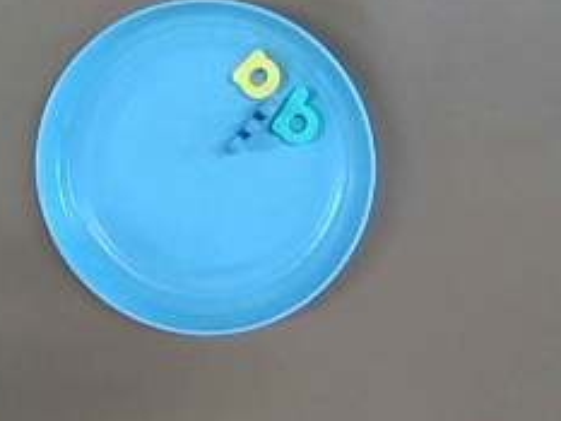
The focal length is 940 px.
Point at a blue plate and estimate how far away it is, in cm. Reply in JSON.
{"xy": [198, 234], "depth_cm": 56.4}
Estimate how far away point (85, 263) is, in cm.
55.7
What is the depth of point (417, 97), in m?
0.557
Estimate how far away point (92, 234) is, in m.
0.562
